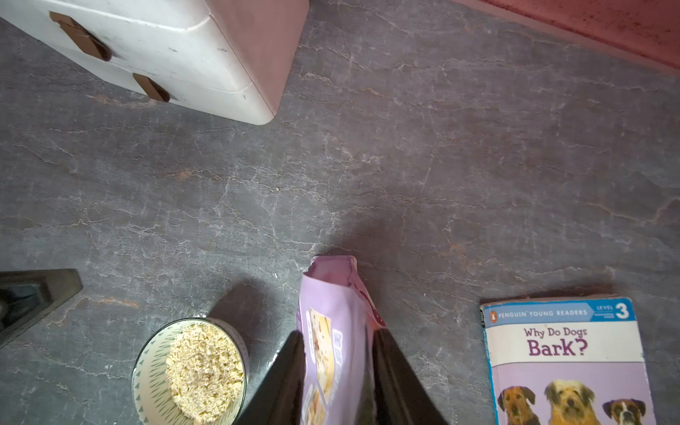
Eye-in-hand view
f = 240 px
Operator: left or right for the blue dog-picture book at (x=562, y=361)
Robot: right
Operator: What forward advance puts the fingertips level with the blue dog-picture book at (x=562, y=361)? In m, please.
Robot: 0.107 metres
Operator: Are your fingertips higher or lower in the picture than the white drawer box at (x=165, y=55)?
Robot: lower
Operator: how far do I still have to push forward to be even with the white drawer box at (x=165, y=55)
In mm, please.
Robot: 179 millimetres
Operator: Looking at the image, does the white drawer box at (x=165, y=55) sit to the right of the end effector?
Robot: no
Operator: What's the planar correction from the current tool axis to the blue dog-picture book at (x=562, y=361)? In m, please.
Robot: right by 0.252 metres, down by 0.174 metres
